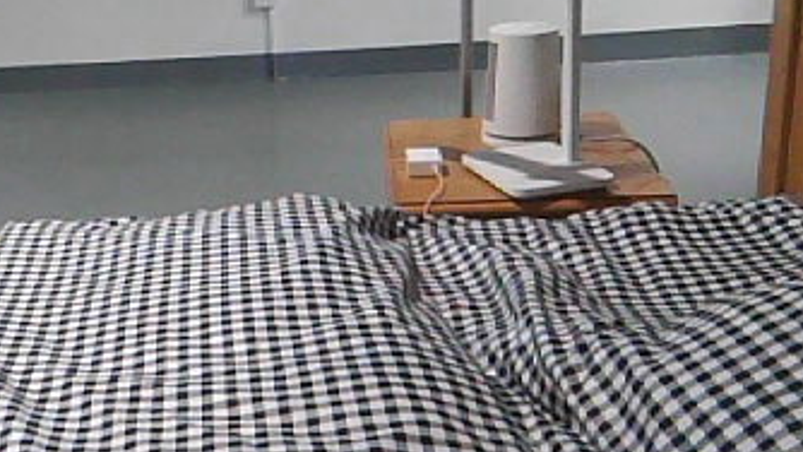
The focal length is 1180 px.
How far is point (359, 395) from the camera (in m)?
0.971
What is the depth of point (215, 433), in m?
0.937
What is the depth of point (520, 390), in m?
1.071
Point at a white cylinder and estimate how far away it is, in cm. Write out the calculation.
Position in the image: (520, 49)
Endpoints: (522, 22), (522, 138)
Size in the image = 138 - 22 = 116 px
True size ≈ 18.4 cm
Depth = focal length · true size / size in the image = 1180 · 18.4 / 116 = 187.2 cm
